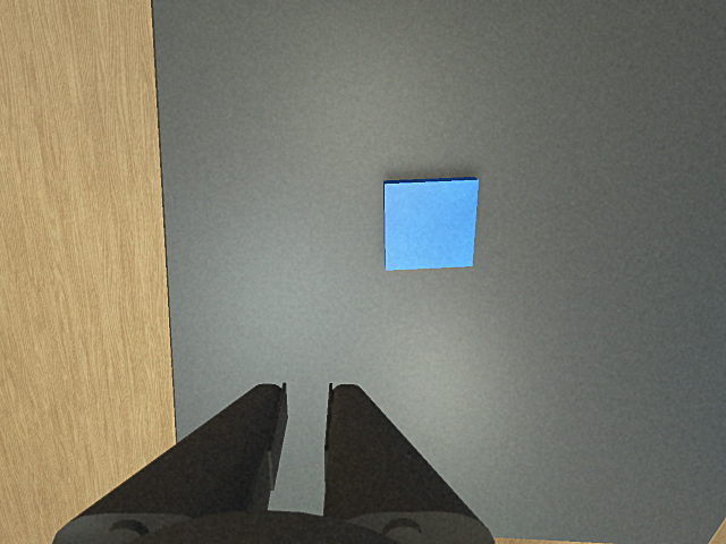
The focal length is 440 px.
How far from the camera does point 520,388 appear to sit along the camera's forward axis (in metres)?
0.36

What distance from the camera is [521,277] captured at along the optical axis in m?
0.32

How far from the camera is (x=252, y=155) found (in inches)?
11.01

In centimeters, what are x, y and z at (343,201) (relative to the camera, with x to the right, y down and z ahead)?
(-1.3, -4.7, 29.4)

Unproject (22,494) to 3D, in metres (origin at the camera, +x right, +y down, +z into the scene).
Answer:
(-0.956, 0.625, 1.243)

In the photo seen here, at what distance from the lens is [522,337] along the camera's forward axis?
1.127ft

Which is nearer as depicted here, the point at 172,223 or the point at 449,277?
the point at 172,223

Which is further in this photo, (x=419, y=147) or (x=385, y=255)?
(x=385, y=255)

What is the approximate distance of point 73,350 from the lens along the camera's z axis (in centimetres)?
105.6

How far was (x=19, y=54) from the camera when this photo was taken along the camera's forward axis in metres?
0.80

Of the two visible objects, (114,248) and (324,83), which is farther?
(114,248)

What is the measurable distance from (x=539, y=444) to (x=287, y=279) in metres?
0.27

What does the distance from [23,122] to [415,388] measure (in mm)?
925

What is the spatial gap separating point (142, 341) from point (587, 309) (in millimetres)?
1007

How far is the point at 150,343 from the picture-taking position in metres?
1.06

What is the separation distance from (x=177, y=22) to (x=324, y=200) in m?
0.13

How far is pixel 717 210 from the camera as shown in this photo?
1.005ft
